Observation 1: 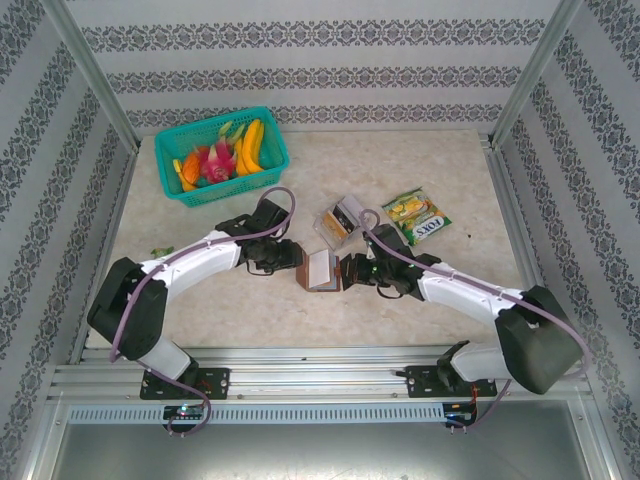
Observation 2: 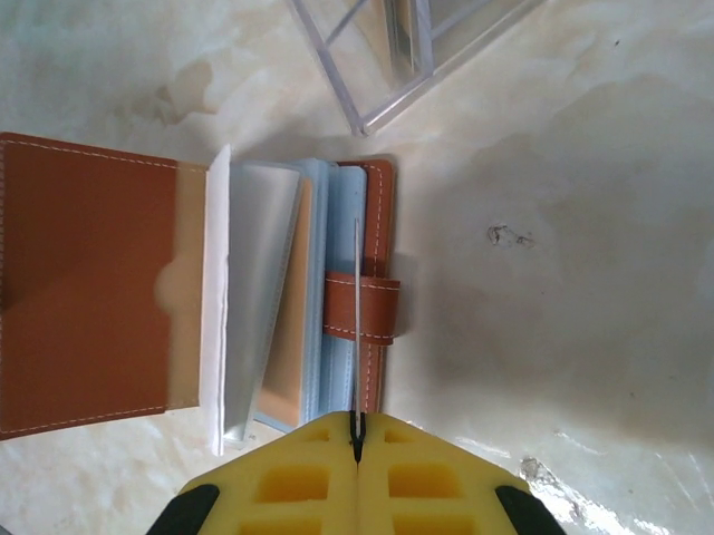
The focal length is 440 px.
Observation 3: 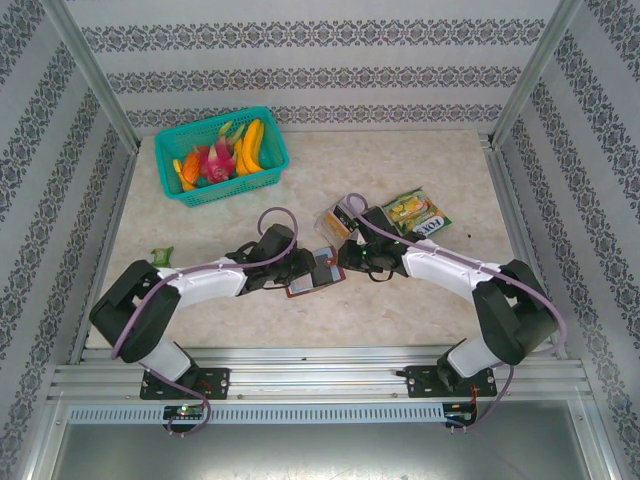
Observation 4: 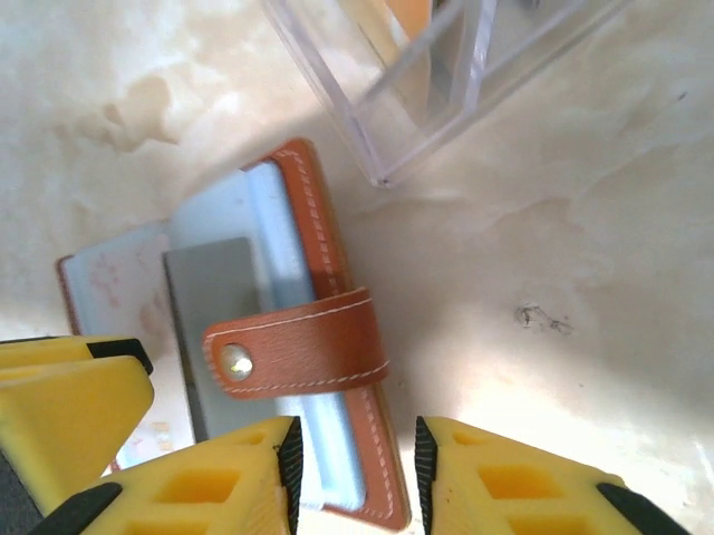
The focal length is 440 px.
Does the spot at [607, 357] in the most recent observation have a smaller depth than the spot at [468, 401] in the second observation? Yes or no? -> Yes
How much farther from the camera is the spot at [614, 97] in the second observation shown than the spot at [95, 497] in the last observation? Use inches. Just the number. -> 2.3
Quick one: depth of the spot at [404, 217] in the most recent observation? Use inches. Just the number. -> 5.0
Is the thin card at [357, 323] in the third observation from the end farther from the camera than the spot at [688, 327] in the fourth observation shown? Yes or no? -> Yes
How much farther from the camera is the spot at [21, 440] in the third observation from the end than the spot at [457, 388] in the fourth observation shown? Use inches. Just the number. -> 6.5
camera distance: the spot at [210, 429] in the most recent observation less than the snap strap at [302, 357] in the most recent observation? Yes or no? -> No
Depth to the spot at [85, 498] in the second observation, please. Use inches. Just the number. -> 10.0
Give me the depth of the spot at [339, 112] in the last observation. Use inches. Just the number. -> 5.2
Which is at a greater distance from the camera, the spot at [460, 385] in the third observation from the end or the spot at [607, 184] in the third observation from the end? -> spot at [460, 385] in the third observation from the end
